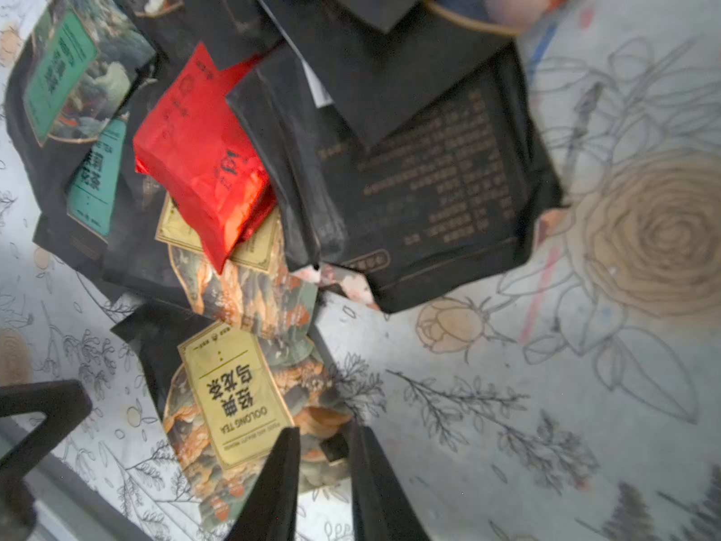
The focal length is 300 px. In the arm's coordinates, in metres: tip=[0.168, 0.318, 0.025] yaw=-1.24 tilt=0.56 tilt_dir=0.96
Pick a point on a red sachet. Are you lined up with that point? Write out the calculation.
Red sachet: at (195, 151)
Where the gripper would land: (337, 427)
Offset right in the picture: about -0.039 m
Offset up in the picture: about 0.085 m
Picture right, in the arm's axes = (cos(yaw), sin(yaw)) = (cos(-1.24), sin(-1.24)) = (0.325, -0.946)
Picture up, in the arm's axes = (-sin(yaw), cos(yaw)) = (0.946, 0.325)
Move = offset right * picture right + offset up * picture up = -0.039 * (0.325, -0.946) + 0.085 * (0.946, 0.325) = (0.068, 0.065) m
Goal = tip + move = (0.168, 0.318) + (0.068, 0.065) = (0.236, 0.383) m
Distance to move = sqrt(0.068^2 + 0.065^2) = 0.094 m
Lined up (within 0.02 m)? 0.094 >= 0.02, so no
